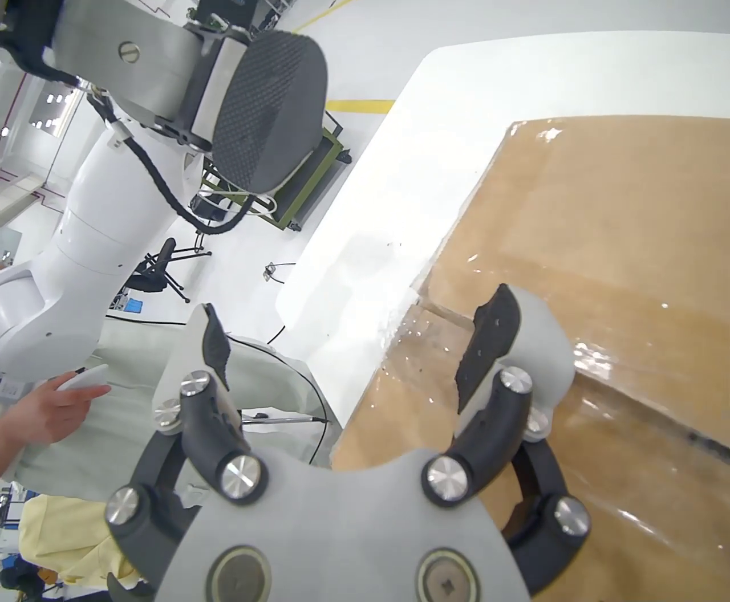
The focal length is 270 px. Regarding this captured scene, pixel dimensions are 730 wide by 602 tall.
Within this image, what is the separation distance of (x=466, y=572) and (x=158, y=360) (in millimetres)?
625

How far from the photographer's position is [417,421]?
13.9 cm

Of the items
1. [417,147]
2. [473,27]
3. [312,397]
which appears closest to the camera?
[417,147]

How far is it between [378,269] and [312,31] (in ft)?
12.50

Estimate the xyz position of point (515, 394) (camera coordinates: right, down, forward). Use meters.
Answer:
(0.041, 0.026, 0.069)

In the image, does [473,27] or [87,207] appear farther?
[473,27]

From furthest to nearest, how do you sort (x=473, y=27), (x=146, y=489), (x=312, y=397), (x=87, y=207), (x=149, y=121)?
1. (x=473, y=27)
2. (x=312, y=397)
3. (x=87, y=207)
4. (x=149, y=121)
5. (x=146, y=489)

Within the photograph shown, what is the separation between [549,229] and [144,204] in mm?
301

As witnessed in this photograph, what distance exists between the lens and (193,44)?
0.368ft

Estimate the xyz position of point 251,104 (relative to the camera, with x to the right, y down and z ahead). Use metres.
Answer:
(-0.039, -0.071, 0.099)

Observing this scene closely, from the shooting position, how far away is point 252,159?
0.11 m

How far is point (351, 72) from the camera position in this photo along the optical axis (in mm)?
2091

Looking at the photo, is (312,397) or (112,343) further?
(312,397)

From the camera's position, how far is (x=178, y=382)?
8.6cm

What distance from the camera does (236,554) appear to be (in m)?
0.04

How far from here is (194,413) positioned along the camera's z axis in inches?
2.83

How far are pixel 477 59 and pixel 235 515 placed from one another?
0.56 meters

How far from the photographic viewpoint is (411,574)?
43 millimetres

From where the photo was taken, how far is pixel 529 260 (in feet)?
0.39

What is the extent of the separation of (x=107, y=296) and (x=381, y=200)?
1.246ft

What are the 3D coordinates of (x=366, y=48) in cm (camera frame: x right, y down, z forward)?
(9.5, -190.0, 202.3)

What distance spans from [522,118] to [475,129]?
0.06m

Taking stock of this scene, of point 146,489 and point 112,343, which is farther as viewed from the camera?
point 112,343
